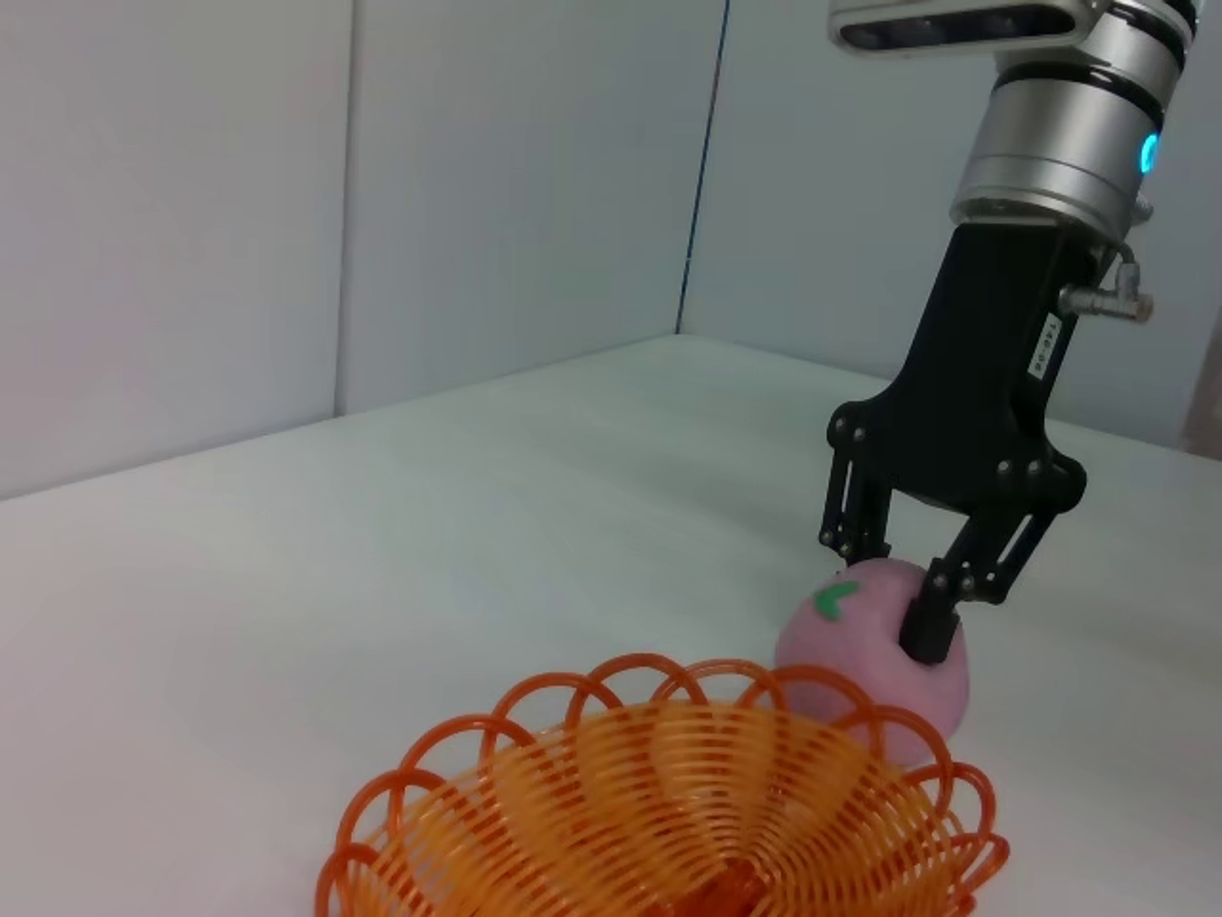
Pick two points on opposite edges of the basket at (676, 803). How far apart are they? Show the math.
Actual span ~ 16.5 cm
Edge pixels: (365, 786), (990, 786)
Span in pixels = 990 - 365 = 625 px
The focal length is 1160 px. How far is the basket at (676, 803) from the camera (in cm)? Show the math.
Distance = focal length * actual span / span in pixels = 1160 * 16.5 / 625 = 30.6 cm
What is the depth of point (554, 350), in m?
0.780
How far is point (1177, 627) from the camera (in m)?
0.499
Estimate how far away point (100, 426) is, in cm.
50.6
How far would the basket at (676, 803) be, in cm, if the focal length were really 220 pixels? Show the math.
Distance = focal length * actual span / span in pixels = 220 * 16.5 / 625 = 5.8 cm
